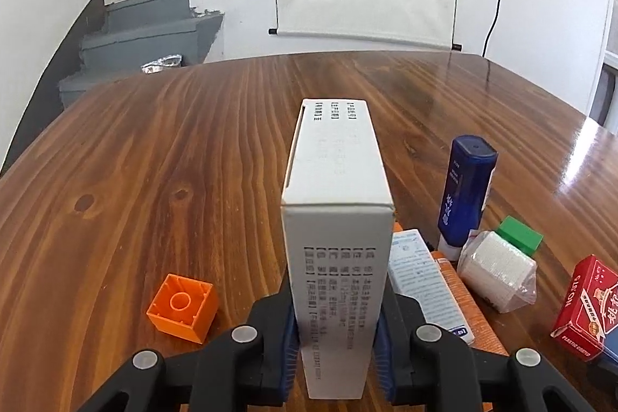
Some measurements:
Of the two upright gridlines in a rule-of-thirds overlay, which one, right or left, is closer to the smaller white carton near <426, 284>?
Right.

If the two vertical halves of the frame changed places, would the green brick near <521, 235> be found to the left of the centre line?
Yes.

To push the orange toy brick near <182, 308> off the farther of the photo's left and right edges, which side of it do I poke, left or right?
Left.

If the green brick near <521, 235> is tapped gently on its right side as the camera sees it, so it shifts a bit, are the orange toy brick near <182, 308> and the green brick near <521, 235> further apart or closer together afterwards?
Closer together.

